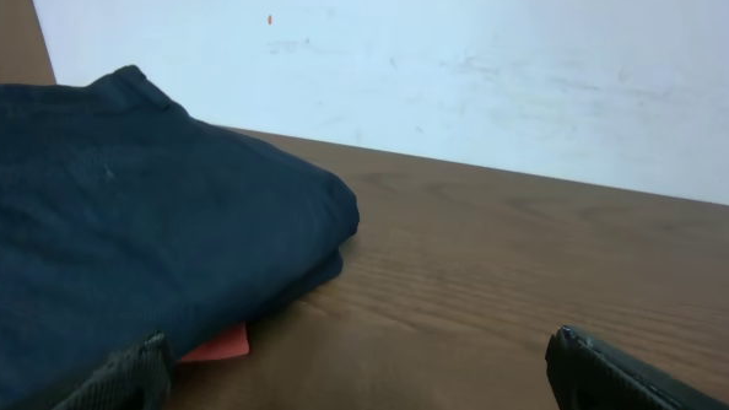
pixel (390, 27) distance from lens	20.9 inches
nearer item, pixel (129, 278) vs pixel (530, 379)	pixel (129, 278)
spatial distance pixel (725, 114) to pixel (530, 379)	19.8 inches
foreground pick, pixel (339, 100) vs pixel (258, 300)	pixel (258, 300)
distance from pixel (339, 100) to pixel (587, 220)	14.7 inches
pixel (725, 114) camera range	21.1 inches
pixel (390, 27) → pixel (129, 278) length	17.7 inches
